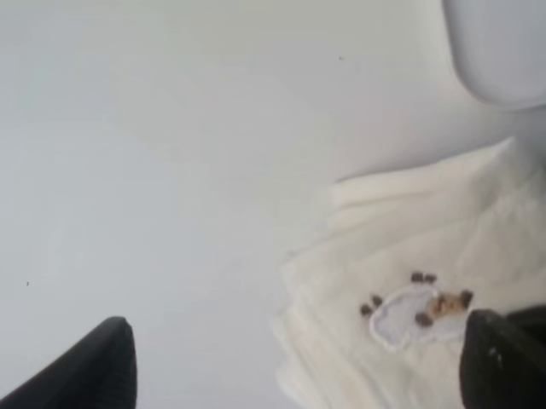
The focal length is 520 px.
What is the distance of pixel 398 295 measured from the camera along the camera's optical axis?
1.015 feet

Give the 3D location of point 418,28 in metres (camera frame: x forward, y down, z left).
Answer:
(0.294, -0.097, -0.082)

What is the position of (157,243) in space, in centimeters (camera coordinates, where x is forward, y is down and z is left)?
(31.5, 2.5, 7.0)

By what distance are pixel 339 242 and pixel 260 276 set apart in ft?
0.170

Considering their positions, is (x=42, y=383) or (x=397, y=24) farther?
(x=397, y=24)

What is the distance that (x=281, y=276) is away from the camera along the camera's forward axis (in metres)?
0.314

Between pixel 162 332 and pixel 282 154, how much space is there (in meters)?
0.132

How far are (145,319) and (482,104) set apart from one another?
23.6 centimetres

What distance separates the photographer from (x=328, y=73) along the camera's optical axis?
11.78 inches

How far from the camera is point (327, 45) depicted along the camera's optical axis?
297 mm

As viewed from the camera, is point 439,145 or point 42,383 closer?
point 42,383

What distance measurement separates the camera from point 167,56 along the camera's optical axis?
302mm

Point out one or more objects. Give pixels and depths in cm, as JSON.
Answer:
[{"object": "cream off-white towel", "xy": [402, 255], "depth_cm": 30.7}]

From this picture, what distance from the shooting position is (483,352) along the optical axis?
0.099 m

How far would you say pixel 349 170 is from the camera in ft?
1.000

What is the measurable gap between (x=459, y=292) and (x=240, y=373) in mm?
140

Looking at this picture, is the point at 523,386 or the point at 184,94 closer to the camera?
the point at 523,386

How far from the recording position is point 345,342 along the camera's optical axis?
0.315 metres
